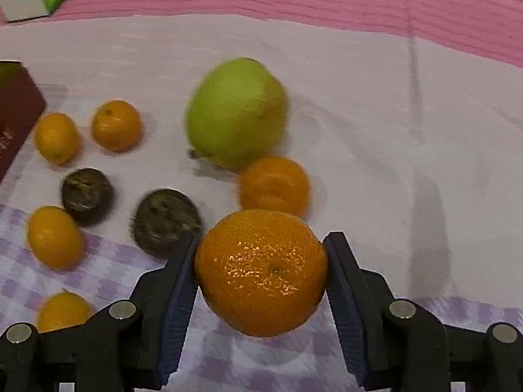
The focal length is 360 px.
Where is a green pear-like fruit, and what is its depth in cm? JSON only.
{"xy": [238, 110], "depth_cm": 19.8}
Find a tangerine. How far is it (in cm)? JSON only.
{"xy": [260, 263], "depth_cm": 9.6}
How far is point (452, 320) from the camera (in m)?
0.15
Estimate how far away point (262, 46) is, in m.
0.31
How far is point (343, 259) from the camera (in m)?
0.10
